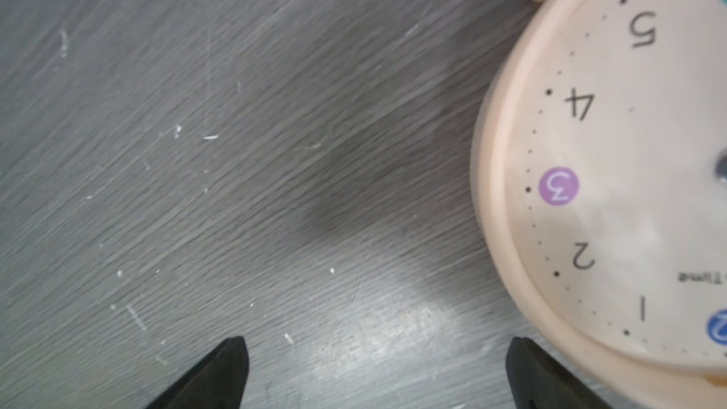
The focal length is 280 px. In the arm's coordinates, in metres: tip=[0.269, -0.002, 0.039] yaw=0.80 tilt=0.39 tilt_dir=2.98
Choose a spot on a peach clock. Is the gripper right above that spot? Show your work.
Peach clock: at (644, 157)
Going straight down, the gripper lands at: (402, 305)
Error right in the picture: about 0.070 m
Error up in the picture: about 0.062 m
Picture right, in the arm's axes = (cos(yaw), sin(yaw)) = (cos(0.80), sin(0.80)) = (0.697, 0.717)
Picture up, in the arm's axes = (-sin(yaw), cos(yaw)) = (-0.717, 0.697)
Move = error right * picture right + error up * picture up = 0.070 * (0.697, 0.717) + 0.062 * (-0.717, 0.697) = (0.004, 0.093) m
New position = tip + move = (0.269, -0.002) + (0.004, 0.093) = (0.273, 0.091) m
Distance to move = sqrt(0.004^2 + 0.093^2) = 0.093 m
Lined up (within 0.02 m)? 0.093 >= 0.02, so no
